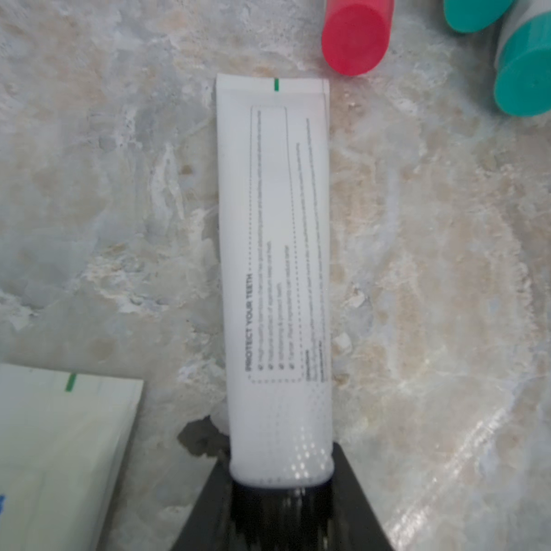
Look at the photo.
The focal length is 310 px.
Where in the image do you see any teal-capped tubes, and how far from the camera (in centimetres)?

(537, 67), 12 cm

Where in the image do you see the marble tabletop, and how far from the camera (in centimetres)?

(39, 191), 12 cm

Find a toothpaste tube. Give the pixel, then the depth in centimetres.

(274, 266), 10 cm

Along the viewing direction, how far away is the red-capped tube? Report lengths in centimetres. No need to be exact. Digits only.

12

